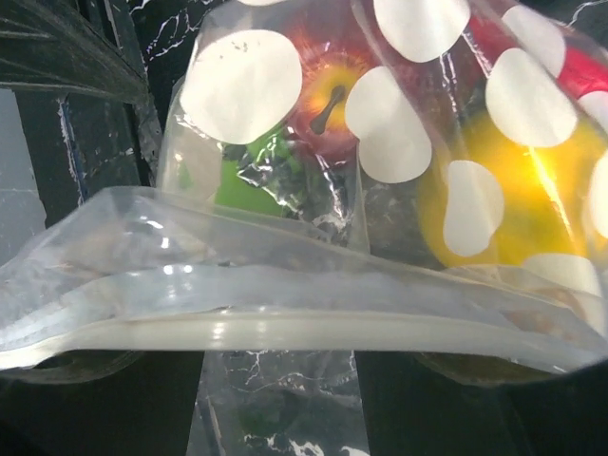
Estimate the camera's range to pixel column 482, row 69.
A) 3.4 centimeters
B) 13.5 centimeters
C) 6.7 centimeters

B

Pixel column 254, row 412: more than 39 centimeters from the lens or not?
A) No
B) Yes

A

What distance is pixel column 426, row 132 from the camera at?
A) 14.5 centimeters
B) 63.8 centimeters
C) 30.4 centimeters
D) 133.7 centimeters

A

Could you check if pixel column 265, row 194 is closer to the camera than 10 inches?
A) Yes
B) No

A

